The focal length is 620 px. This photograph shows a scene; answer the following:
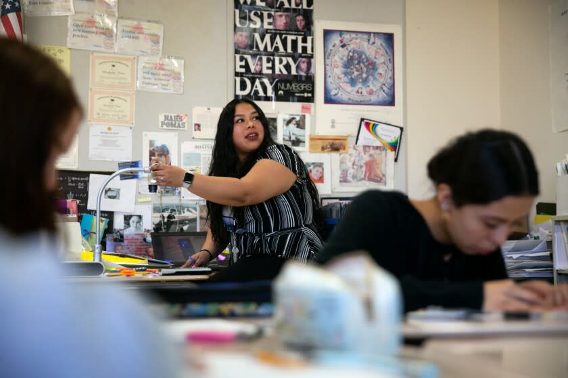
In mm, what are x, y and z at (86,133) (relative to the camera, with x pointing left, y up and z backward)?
(1028, 291, -3254)

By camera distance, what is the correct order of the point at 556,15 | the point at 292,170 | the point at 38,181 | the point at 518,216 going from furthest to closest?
the point at 556,15
the point at 292,170
the point at 518,216
the point at 38,181

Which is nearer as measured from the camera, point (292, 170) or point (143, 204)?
point (292, 170)

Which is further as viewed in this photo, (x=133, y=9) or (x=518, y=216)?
(x=133, y=9)

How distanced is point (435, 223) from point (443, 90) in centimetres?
256

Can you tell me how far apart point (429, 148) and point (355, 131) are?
444mm

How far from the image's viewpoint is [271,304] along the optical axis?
88 centimetres

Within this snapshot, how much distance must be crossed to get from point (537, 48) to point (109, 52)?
7.43 ft

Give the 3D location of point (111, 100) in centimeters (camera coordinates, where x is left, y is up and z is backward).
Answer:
(91, 47, -330)

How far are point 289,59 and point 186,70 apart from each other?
0.58 meters

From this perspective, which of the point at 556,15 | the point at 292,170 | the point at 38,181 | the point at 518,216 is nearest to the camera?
the point at 38,181

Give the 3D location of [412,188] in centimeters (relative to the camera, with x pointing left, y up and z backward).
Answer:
(-74, 0, -358)

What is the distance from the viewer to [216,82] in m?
3.41

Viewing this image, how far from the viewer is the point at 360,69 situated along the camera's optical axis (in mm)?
3600

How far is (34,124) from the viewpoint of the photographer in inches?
21.7

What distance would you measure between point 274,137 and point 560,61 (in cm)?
151

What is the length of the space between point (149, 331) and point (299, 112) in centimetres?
311

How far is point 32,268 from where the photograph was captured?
44cm

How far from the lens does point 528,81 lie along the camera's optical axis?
11.2ft

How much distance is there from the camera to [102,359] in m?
0.42

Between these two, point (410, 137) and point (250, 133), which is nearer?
point (250, 133)

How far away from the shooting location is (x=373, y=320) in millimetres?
621

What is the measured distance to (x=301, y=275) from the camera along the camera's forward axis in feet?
2.01
